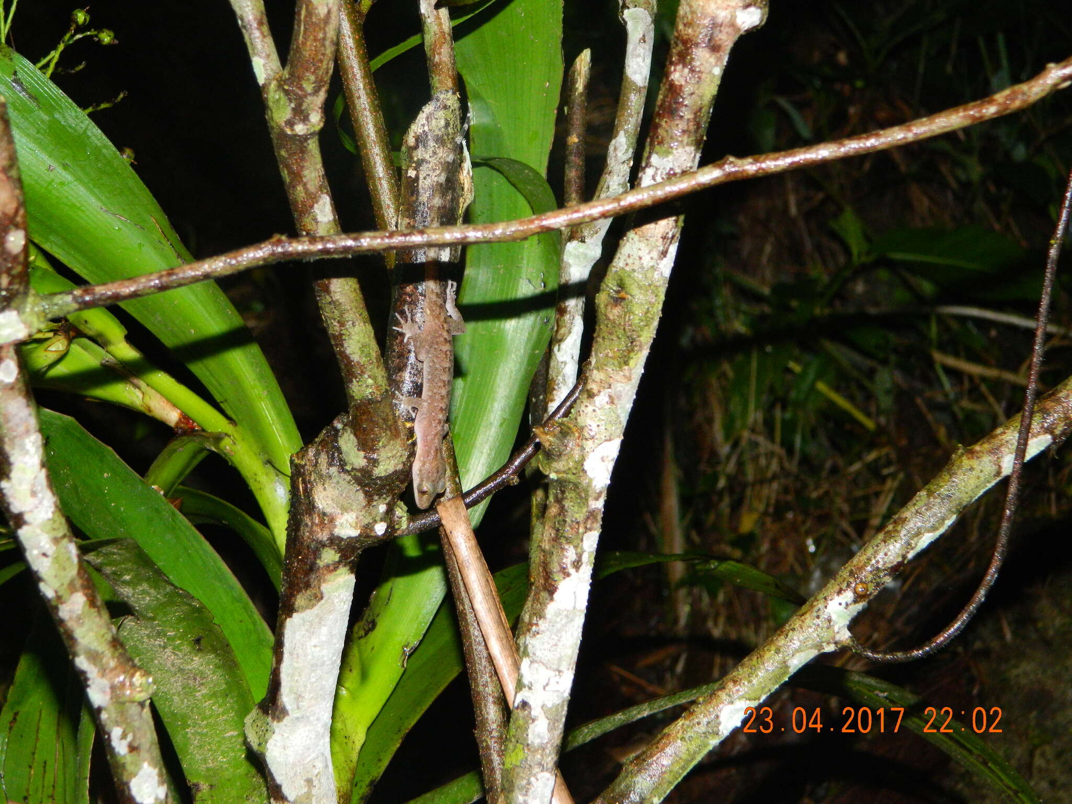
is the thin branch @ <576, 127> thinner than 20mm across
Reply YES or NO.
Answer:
YES
